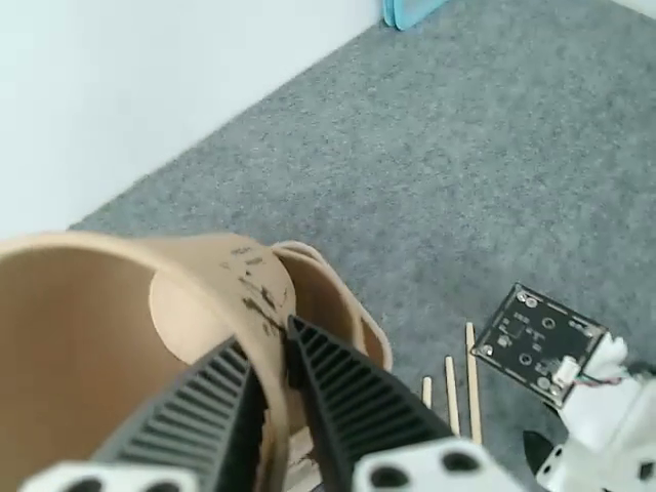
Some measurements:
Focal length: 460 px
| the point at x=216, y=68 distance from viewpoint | 40.5 centimeters. |
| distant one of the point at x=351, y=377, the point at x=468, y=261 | The point at x=468, y=261. |
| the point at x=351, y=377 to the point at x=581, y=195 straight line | 32.5 centimeters. |
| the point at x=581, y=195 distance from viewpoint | 35.5 centimeters. |
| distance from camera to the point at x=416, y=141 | 37.3 centimeters. |
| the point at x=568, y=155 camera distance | 36.6 centimeters. |
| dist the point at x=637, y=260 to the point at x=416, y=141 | 18.1 centimeters. |
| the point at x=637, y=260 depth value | 33.7 centimeters. |
